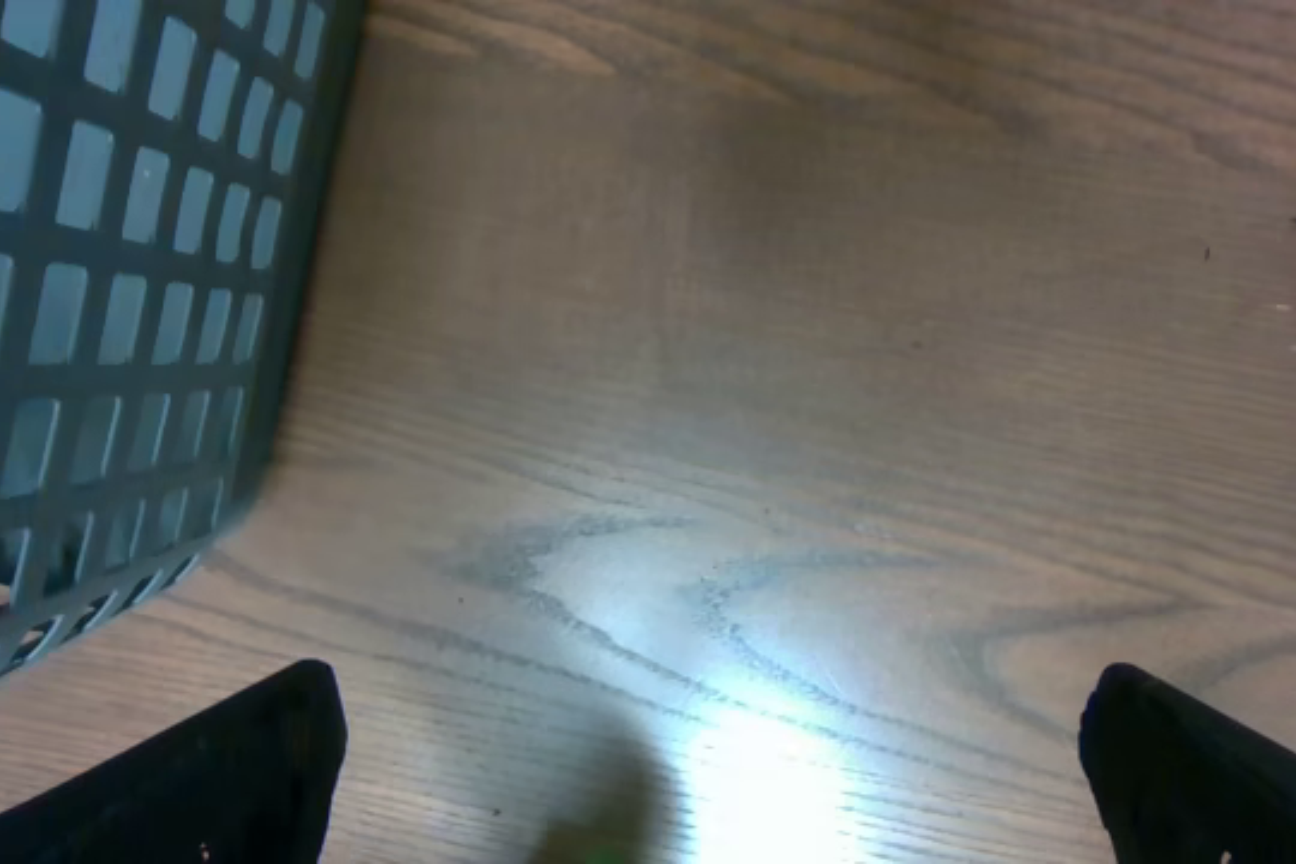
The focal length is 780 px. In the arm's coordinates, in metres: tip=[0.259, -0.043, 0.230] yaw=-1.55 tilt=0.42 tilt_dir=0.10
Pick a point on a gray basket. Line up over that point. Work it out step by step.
Gray basket: pixel (138, 111)
Where the gripper would land: (722, 491)
Error right in the picture ≈ -0.160 m
Error up in the picture ≈ 0.114 m
Picture right, in the arm's axes = (cos(yaw), sin(yaw)) = (cos(-1.55), sin(-1.55)) = (0.021, -1.000)
Picture up, in the arm's axes = (-sin(yaw), cos(yaw)) = (1.000, 0.021)
Move = error right · picture right + error up · picture up = -0.160 · (0.021, -1.000) + 0.114 · (1.000, 0.021) = (0.111, 0.162) m
New position = tip + move = (0.259, -0.043) + (0.111, 0.162) = (0.370, 0.119) m
Distance to move = √(0.111² + 0.162²) = 0.196 m
Lined up before moving (within 0.02 m)? 0.196 ≥ 0.02, so no
